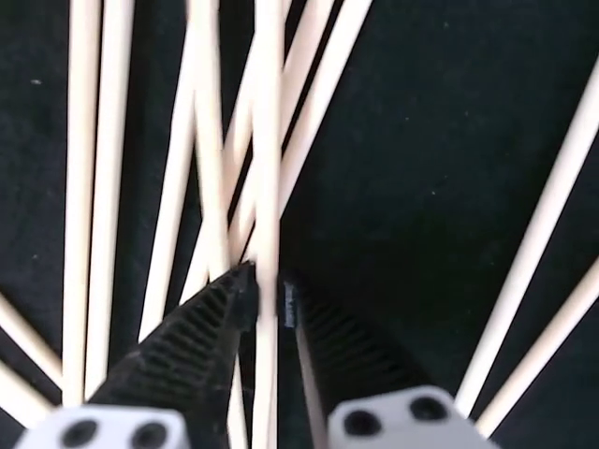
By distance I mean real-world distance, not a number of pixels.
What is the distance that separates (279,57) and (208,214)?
0.046 metres

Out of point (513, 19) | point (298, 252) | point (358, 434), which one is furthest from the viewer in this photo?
point (298, 252)

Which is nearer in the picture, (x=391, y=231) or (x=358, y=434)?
(x=358, y=434)

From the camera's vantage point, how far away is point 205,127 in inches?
4.30

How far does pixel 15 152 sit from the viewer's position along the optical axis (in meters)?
0.116

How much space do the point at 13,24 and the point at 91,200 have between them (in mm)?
47

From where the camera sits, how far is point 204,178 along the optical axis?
115 mm

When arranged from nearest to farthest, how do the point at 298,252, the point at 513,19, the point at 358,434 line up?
the point at 358,434
the point at 513,19
the point at 298,252

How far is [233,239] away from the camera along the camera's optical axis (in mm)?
125

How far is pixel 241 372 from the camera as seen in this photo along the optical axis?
144mm

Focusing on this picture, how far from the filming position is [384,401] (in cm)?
7.9

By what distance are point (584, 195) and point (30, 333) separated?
0.173 metres

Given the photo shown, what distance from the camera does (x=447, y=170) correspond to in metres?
0.113

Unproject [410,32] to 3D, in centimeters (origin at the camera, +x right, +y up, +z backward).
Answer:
(2.7, 4.4, -10.0)

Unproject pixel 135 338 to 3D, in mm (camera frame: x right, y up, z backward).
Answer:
(-53, -39, -141)

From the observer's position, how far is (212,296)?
0.361 ft

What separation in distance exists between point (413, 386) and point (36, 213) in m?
0.111

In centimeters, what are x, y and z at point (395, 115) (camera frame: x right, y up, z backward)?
(2.6, 2.6, -10.8)

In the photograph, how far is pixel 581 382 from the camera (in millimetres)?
140

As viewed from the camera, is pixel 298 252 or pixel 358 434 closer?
pixel 358 434

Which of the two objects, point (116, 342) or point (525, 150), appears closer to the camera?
point (525, 150)

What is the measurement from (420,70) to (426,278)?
6.0 centimetres

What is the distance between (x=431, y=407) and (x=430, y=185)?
0.058 metres
